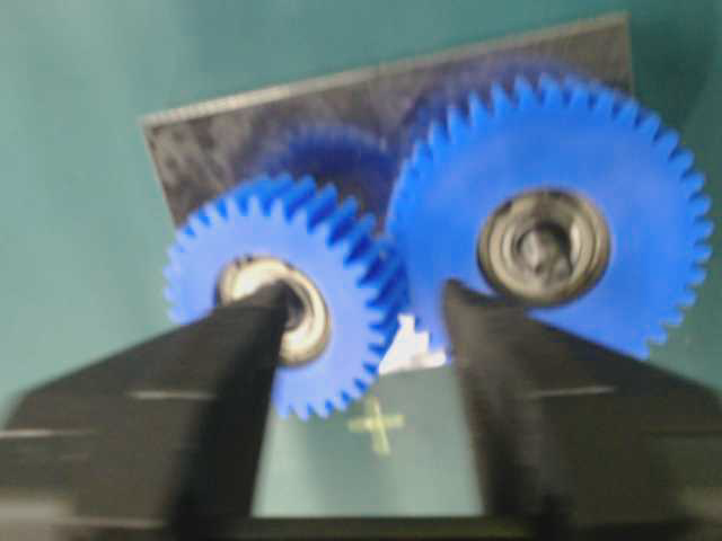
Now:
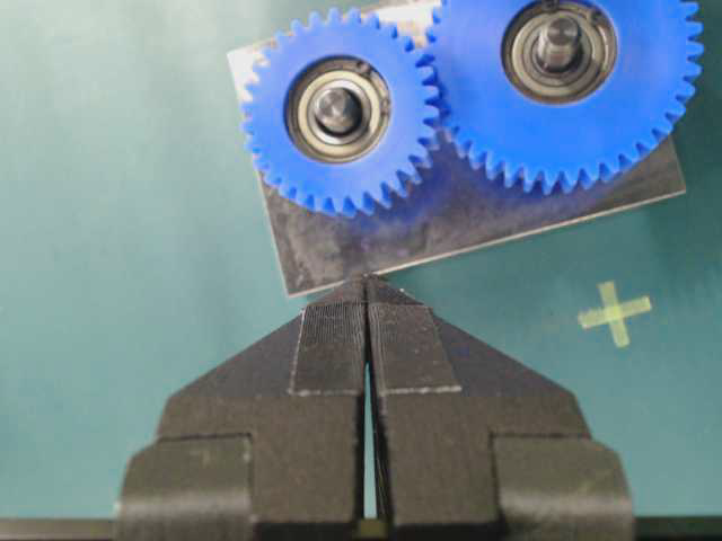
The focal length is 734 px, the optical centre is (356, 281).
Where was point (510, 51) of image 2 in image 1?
[488, 241]
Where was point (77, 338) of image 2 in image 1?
out of view
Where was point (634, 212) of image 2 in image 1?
hidden
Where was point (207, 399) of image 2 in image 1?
on the gripper
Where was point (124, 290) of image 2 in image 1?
[35, 340]
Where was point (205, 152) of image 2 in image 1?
[115, 202]
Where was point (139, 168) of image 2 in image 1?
[35, 211]
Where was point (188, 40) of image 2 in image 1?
[80, 58]
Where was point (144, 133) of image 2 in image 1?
[36, 171]
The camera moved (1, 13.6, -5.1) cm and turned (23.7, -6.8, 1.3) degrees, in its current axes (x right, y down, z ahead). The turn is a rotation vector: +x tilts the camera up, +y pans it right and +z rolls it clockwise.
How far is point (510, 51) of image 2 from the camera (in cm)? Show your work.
Match in image 1: (488, 241)
Lens distortion: small
Corrected for the turn = (488, 241) rotated by (-23.7, 6.8, -1.3) degrees = (596, 556)
Parallax in y = 556 - 51 = 505 px
Pixels from centre = 556 - 281 = 275 px
Depth = (focal length * move down - pixels from centre * move ahead) / parallax = (734 * 13.6 - 275 * (-5.1)) / 505 = (9982.4 - (-1402.5)) / 505 = 11384.9 / 505 = 22.5 cm
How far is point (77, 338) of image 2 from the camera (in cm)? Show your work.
Match in image 1: out of view, so can't triangulate
Depth by eye: about 31.7 cm
